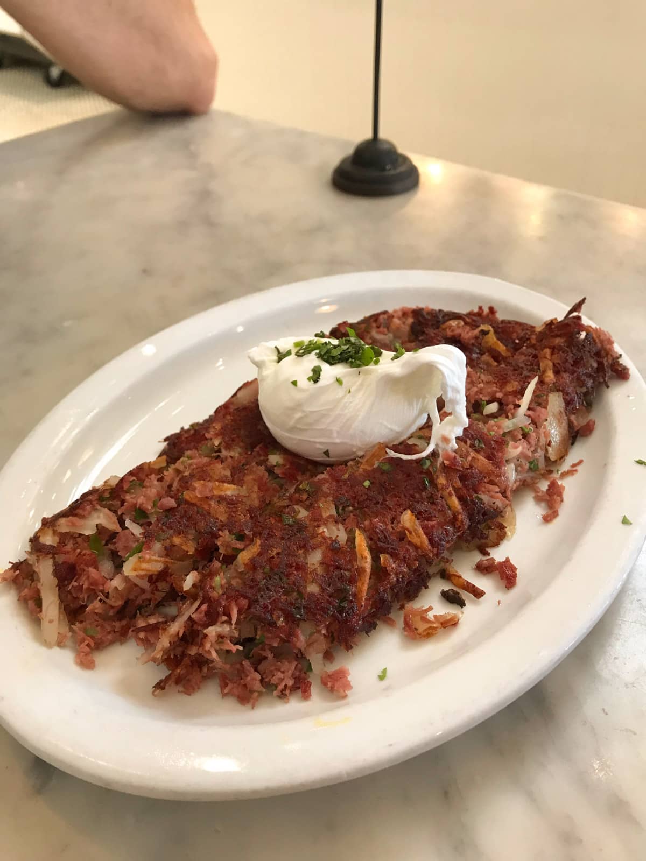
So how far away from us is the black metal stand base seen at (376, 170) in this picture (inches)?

21.8

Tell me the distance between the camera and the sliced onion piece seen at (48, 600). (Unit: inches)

10.9

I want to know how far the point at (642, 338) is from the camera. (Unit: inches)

15.8

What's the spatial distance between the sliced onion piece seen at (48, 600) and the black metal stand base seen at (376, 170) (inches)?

14.4

